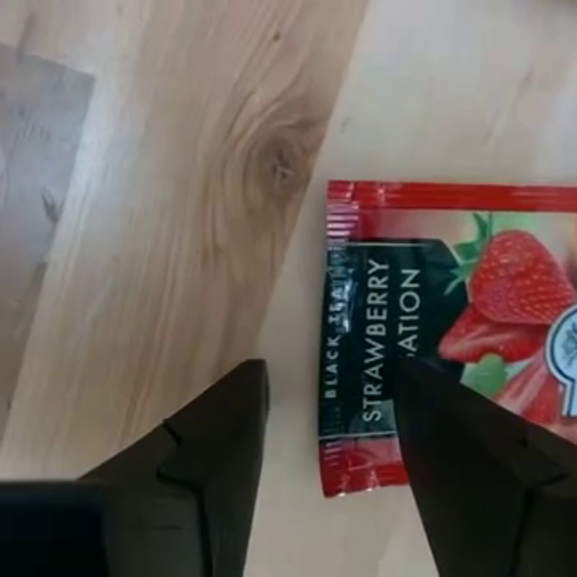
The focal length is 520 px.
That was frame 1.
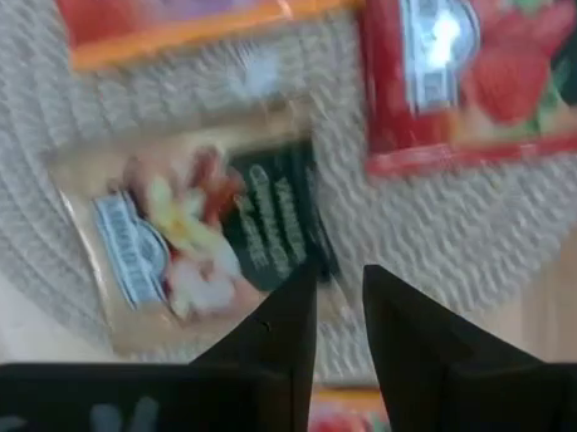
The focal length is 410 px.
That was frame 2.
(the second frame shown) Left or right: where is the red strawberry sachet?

right

